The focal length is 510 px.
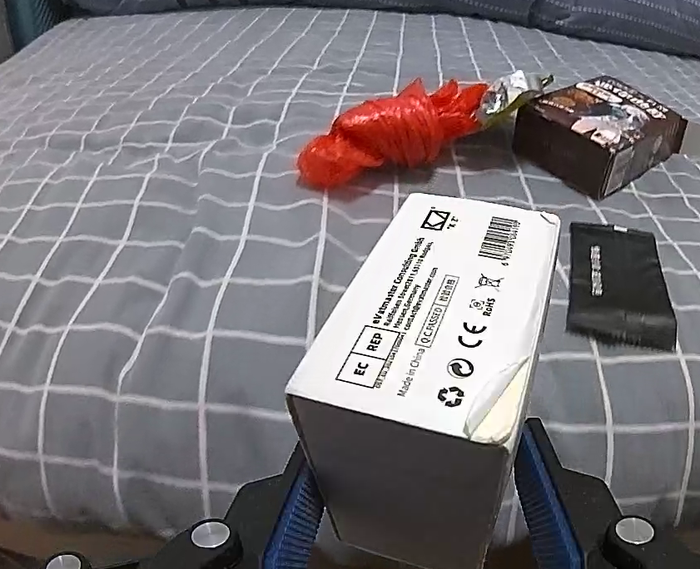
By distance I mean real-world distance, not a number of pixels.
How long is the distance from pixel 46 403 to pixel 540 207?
333 mm

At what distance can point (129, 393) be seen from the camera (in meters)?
0.229

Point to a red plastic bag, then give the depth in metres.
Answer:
[392, 141], 0.339 metres

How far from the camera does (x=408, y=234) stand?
0.116 m

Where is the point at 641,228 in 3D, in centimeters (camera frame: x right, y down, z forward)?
(20.5, -4.3, 32.1)

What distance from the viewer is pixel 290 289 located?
26.2cm

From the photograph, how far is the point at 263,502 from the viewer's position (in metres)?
0.088

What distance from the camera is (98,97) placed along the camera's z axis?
1.710 feet

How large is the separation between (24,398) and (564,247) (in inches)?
13.02

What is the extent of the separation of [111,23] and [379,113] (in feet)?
2.740

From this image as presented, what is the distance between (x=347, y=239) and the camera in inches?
11.80

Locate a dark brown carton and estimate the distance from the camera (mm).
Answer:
(600, 137), 329 mm

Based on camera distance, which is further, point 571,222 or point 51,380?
point 571,222

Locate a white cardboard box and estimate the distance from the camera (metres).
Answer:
(425, 370), 0.084 metres

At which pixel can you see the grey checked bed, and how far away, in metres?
(92, 237), 0.308 metres

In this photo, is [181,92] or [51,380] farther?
[181,92]

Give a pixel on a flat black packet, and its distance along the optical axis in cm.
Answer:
(621, 287), 25.9 cm

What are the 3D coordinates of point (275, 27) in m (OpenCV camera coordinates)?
(-0.130, -0.410, 0.745)

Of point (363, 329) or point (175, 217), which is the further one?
point (175, 217)

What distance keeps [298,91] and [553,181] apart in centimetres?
27.0

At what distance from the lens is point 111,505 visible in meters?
0.219

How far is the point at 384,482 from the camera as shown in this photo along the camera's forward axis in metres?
0.093
